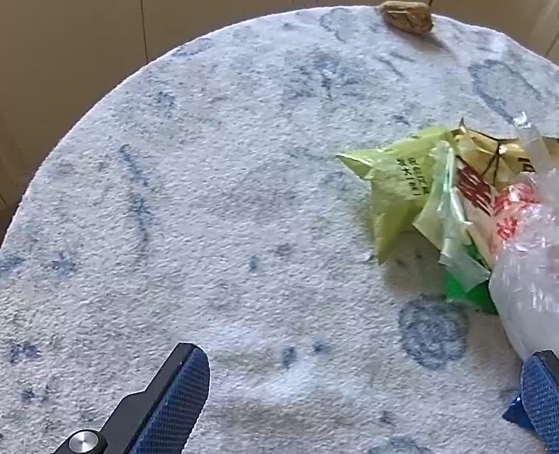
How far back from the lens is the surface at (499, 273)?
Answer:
About 0.18 m from the camera.
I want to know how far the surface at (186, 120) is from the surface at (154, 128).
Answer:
Estimated: 0.02 m.
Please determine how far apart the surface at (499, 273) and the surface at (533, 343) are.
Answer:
Roughly 0.04 m.
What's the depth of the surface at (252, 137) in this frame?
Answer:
About 0.26 m.
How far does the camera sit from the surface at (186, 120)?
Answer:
Roughly 0.26 m.
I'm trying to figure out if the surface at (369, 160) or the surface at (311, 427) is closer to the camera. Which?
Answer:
The surface at (311, 427) is closer.
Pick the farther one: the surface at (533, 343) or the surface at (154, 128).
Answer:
The surface at (154, 128) is further away.
